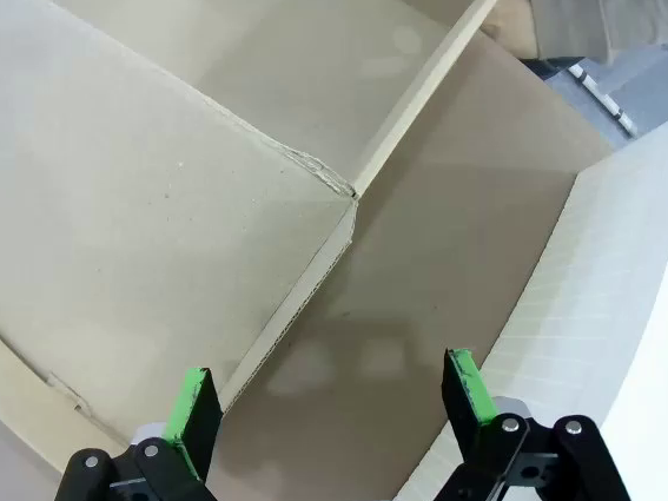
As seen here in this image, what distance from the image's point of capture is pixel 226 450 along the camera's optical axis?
0.794ft

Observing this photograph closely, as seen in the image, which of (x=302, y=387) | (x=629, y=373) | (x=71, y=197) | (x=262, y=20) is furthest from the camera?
(x=262, y=20)

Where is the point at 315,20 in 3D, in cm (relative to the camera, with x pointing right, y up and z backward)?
(-1.4, 17.1, -28.6)

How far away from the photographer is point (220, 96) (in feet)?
0.884

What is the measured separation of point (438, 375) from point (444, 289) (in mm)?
58

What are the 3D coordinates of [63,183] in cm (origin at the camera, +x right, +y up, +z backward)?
(-12.3, 3.1, -16.6)

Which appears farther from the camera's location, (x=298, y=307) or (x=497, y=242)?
(x=497, y=242)

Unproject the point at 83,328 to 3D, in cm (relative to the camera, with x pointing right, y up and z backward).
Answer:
(-13.1, -4.0, -19.4)

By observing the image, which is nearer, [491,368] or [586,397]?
[586,397]

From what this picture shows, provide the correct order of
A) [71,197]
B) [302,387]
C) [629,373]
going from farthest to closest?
[302,387], [71,197], [629,373]

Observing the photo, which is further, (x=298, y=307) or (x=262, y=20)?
(x=262, y=20)

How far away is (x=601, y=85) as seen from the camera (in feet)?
4.435

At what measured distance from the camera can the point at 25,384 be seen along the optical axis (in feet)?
0.688

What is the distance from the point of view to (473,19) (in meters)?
0.174

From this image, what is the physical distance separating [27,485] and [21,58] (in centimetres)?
27.3

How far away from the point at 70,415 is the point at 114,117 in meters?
0.186

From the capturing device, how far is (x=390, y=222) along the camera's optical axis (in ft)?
0.913

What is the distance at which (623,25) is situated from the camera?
1.017 ft

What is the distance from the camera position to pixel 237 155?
0.146 meters

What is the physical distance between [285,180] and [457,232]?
0.568 feet

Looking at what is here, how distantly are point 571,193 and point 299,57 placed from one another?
0.765ft

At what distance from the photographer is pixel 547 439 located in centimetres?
9.1

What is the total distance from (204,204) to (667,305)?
199 millimetres
